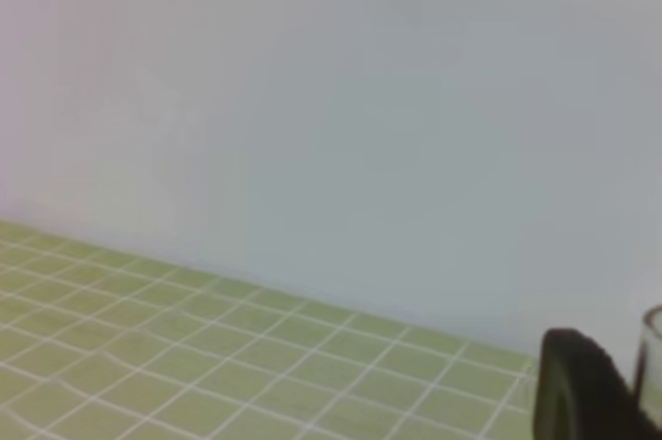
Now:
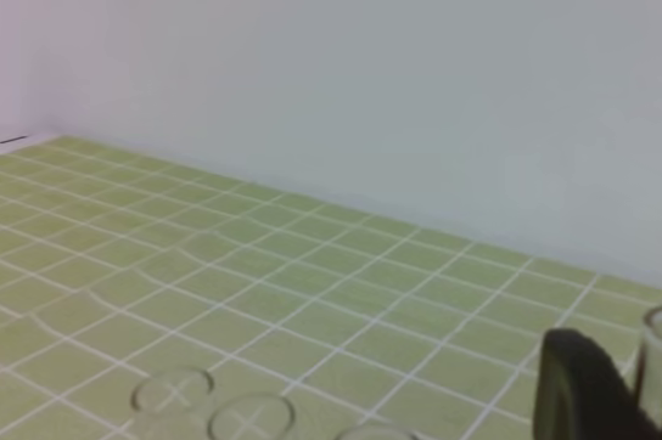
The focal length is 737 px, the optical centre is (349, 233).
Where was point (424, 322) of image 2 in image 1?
[358, 425]
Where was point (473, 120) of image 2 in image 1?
[401, 208]
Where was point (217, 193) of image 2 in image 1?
[148, 282]
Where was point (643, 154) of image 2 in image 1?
[565, 242]
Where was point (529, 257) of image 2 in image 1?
[464, 341]
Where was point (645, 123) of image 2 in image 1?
[565, 212]
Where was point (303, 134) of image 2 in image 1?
[235, 219]
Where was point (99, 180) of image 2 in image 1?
[24, 272]
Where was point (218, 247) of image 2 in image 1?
[148, 347]
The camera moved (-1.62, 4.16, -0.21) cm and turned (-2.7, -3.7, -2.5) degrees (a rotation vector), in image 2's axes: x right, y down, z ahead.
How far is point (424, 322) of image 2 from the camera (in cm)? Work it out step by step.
In image 1: (358, 425)
Lens distortion: small
Without the rotation = (358, 425) rotated by (2.7, 3.7, 2.5) degrees = (398, 390)
Disparity in y = 390 - 322 = 68 px
Pixels from centre = 390 - 233 = 157 px
Depth = (focal length · move down - pixels from centre · move ahead) / disparity = (737 · 4.16 - 157 · (-0.21)) / 68 = (3065.92 - (-32.97)) / 68 = 3098.89 / 68 = 45.6 cm
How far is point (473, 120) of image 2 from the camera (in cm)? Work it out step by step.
In image 1: (401, 208)
Lens distortion: small
Without the rotation = (401, 208) rotated by (2.7, 3.7, 2.5) degrees = (451, 176)
Disparity in y = 176 - 120 = 56 px
Pixels from centre = 176 - 233 = -57 px
Depth = (focal length · move down - pixels from centre · move ahead) / disparity = (737 · 4.16 - (-57) · (-0.21)) / 56 = (3065.92 - 11.97) / 56 = 3053.95 / 56 = 54.5 cm
